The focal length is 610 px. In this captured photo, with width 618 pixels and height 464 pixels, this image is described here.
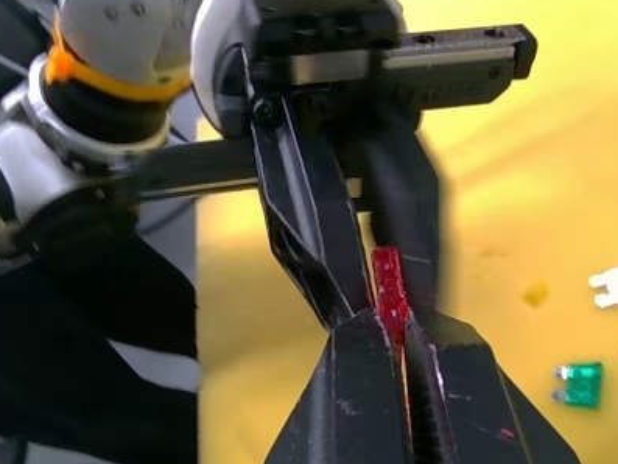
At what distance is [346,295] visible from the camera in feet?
0.37

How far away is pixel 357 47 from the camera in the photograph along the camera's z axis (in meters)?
0.15

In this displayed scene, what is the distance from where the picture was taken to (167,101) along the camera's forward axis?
0.29 metres

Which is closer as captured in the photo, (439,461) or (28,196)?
(439,461)

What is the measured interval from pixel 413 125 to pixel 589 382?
0.424 ft

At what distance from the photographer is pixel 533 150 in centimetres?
31.7

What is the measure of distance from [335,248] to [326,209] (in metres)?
0.01

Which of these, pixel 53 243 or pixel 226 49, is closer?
pixel 226 49

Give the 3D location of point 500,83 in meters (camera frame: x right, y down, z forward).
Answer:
(0.055, -0.043, 0.174)

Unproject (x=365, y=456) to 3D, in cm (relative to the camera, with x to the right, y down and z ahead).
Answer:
(0.6, 2.3, 6.0)

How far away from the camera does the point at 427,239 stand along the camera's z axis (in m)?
0.12

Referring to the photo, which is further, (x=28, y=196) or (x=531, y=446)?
(x=28, y=196)

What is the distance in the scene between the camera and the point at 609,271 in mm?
249

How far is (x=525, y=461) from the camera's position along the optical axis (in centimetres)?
6.0

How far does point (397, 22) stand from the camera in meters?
0.15

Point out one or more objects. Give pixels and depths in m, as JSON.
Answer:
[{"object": "small red fuse", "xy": [388, 296], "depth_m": 0.095}, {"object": "white fuse", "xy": [614, 284], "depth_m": 0.245}]

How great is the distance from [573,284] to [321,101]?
0.16 metres

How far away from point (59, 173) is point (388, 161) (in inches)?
8.41
